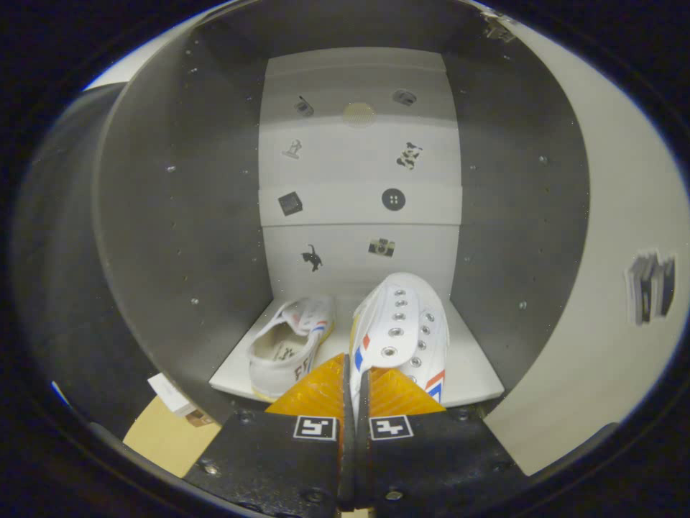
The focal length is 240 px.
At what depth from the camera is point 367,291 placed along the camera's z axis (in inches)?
17.17

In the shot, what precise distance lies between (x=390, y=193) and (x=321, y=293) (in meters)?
0.244

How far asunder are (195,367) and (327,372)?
0.193 m

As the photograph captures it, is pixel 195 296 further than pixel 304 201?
No

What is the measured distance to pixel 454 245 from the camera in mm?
394

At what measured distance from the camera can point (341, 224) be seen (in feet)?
1.306

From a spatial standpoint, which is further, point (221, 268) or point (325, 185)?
point (325, 185)

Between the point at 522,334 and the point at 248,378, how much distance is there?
0.320 m

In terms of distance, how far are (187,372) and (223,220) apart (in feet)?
0.732

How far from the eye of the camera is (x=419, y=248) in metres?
0.402

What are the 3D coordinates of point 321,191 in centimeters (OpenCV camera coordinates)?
(-4.0, -13.0, 38.2)

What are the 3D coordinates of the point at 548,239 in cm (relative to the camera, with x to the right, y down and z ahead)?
(18.8, -2.3, 15.7)

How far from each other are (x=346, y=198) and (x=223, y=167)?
204 mm

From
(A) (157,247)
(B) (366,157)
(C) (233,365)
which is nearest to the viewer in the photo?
(A) (157,247)

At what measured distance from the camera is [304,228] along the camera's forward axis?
0.406m

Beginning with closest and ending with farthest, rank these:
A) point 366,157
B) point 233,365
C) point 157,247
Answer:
point 157,247, point 233,365, point 366,157

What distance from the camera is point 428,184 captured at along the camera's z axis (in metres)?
0.363

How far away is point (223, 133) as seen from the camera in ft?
0.824

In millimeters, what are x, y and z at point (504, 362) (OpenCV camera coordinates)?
(193, 141, 210)

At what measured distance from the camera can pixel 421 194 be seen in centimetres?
37.0

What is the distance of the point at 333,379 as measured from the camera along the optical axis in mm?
111

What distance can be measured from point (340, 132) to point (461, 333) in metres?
0.427

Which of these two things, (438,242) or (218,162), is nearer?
(218,162)
